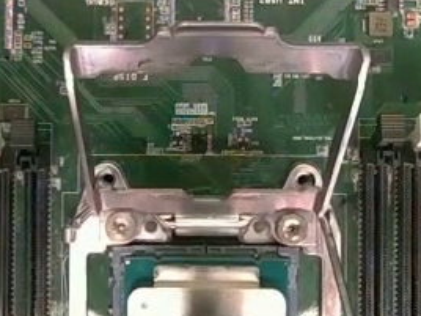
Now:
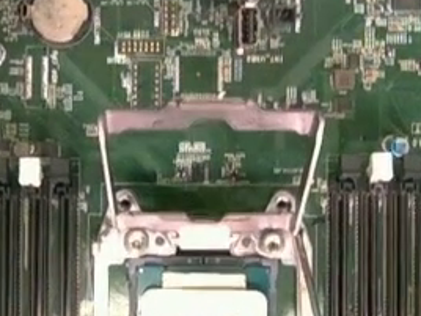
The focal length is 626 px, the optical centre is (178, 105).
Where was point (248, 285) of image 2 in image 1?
[262, 281]
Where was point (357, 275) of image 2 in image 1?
[397, 268]
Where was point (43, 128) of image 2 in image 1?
[6, 85]
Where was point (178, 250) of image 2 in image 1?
[174, 237]
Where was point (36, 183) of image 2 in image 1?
out of view
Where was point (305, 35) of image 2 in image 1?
out of view
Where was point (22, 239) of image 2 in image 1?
out of view
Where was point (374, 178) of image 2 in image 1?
out of view
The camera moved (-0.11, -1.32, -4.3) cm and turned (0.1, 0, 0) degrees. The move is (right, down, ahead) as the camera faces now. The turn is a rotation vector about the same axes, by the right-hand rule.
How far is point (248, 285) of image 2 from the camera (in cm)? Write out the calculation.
Same point in image 1: (262, 281)
Lens distortion: small
Corrected for the turn = (262, 281) rotated by (-0.1, 0, 0) degrees = (262, 282)
Shift in x = 262 - 248 = 14 px
Pixels from centre = 262 - 178 = 84 px
Depth = (focal length × move right - pixels from centre × move ahead) / shift = (626 × (-0.11) - 84 × (-4.3)) / 14 = (-68.86 - (-361.2)) / 14 = 292.34 / 14 = 20.9 cm
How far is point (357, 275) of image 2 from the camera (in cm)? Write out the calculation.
Same point in image 1: (397, 268)
Lens distortion: small
Corrected for the turn = (397, 268) rotated by (-0.1, 0, 0) degrees = (397, 269)
Shift in x = 397 - 357 = 40 px
Pixels from centre = 397 - 178 = 219 px
Depth = (focal length × move right - pixels from centre × move ahead) / shift = (626 × (-0.11) - 219 × (-4.3)) / 40 = (-68.86 - (-941.7)) / 40 = 872.84 / 40 = 21.8 cm
